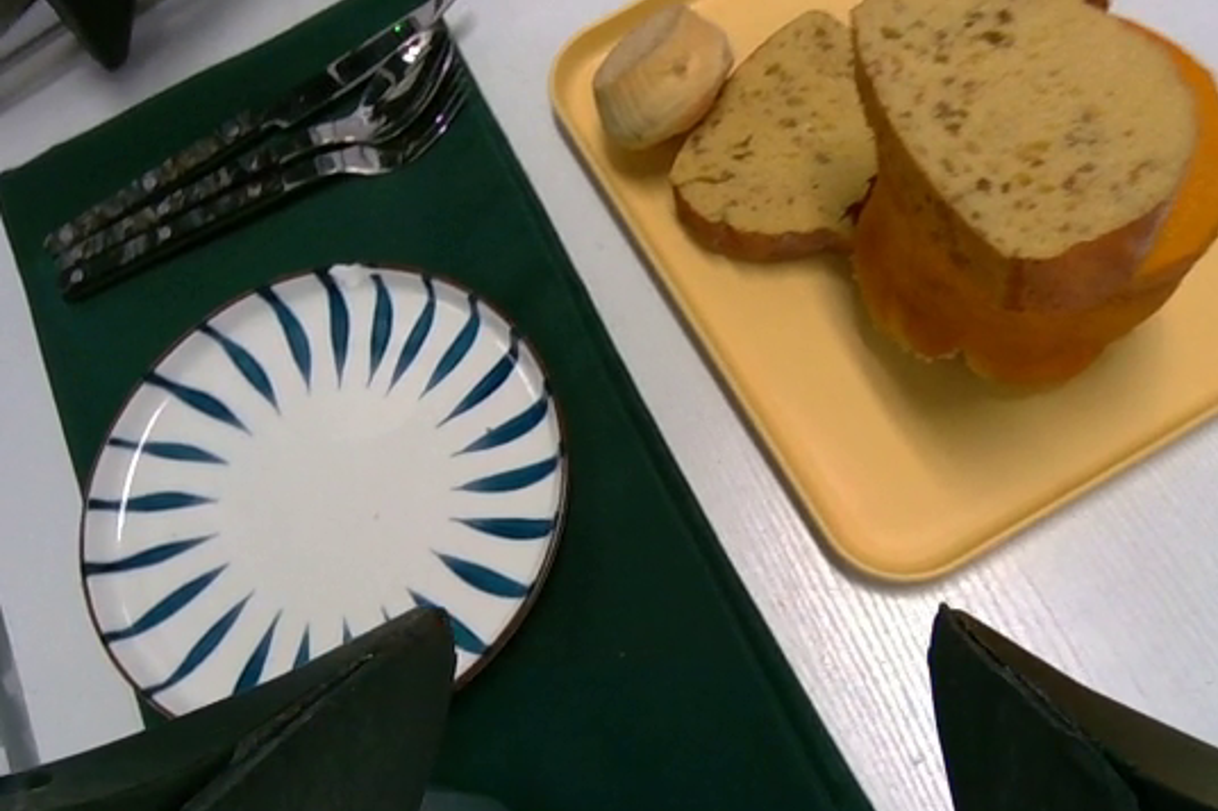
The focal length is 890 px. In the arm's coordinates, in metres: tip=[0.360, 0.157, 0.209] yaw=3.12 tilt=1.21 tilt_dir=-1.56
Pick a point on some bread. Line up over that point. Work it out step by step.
Bread: pixel (769, 176)
Going straight down, the gripper lands at: (752, 732)
Offset right in the image ≈ 0.008 m
Offset up in the image ≈ 0.226 m
Image right, in the arm's axes = (cos(yaw), sin(yaw)) = (cos(3.12), sin(3.12)) = (-1.000, 0.022)
Image up, in the arm's axes = (-sin(yaw), cos(yaw)) = (-0.022, -1.000)
Move = offset right · image right + offset up · image up = 0.008 · (-1.000, 0.022) + 0.226 · (-0.022, -1.000) = (-0.013, -0.226) m
Target = tip + move = (0.360, 0.157) + (-0.013, -0.226) = (0.347, -0.069) m
Distance to move = √((-0.013)² + (-0.226)²) = 0.226 m
Lined up before the move (within 0.02 m)? 0.226 ≥ 0.02, so no
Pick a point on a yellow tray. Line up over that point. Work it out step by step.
Yellow tray: pixel (916, 466)
Going straight down, the gripper lands at: (752, 732)
Offset right in the image ≈ 0.065 m
Offset up in the image ≈ 0.104 m
Image right, in the arm's axes = (cos(yaw), sin(yaw)) = (cos(3.12), sin(3.12)) = (-1.000, 0.022)
Image up, in the arm's axes = (-sin(yaw), cos(yaw)) = (-0.022, -1.000)
Move = offset right · image right + offset up · image up = 0.065 · (-1.000, 0.022) + 0.104 · (-0.022, -1.000) = (-0.067, -0.103) m
Target = tip + move = (0.360, 0.157) + (-0.067, -0.103) = (0.293, 0.054) m
Distance to move = √((-0.067)² + (-0.103)²) = 0.123 m
Lined up before the move (within 0.02 m)? 0.123 ≥ 0.02, so no
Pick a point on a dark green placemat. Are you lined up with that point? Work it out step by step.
Dark green placemat: pixel (644, 723)
Going straight down, the gripper lands at: (752, 732)
Offset right in the image ≈ -0.039 m
Offset up in the image ≈ 0.003 m
Image right, in the arm's axes = (cos(yaw), sin(yaw)) = (cos(3.12), sin(3.12)) = (-1.000, 0.022)
Image up, in the arm's axes = (-sin(yaw), cos(yaw)) = (-0.022, -1.000)
Move = offset right · image right + offset up · image up = -0.039 · (-1.000, 0.022) + 0.003 · (-0.022, -1.000) = (0.039, -0.004) m
Target = tip + move = (0.360, 0.157) + (0.039, -0.004) = (0.399, 0.153) m
Distance to move = √(0.039² + (-0.004)²) = 0.039 m
Lined up (within 0.02 m)? 0.039 ≥ 0.02, so no
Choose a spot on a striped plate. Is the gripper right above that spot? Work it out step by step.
Striped plate: pixel (341, 460)
Going straight down, the gripper lands at: (752, 732)
Offset right in the image ≈ -0.170 m
Offset up in the image ≈ 0.111 m
Image right, in the arm's axes = (cos(yaw), sin(yaw)) = (cos(3.12), sin(3.12)) = (-1.000, 0.022)
Image up, in the arm's axes = (-sin(yaw), cos(yaw)) = (-0.022, -1.000)
Move = offset right · image right + offset up · image up = -0.170 · (-1.000, 0.022) + 0.111 · (-0.022, -1.000) = (0.168, -0.115) m
Target = tip + move = (0.360, 0.157) + (0.168, -0.115) = (0.528, 0.042) m
Distance to move = √(0.168² + (-0.115)²) = 0.204 m
Lined up (within 0.02 m)? 0.204 ≥ 0.02, so no
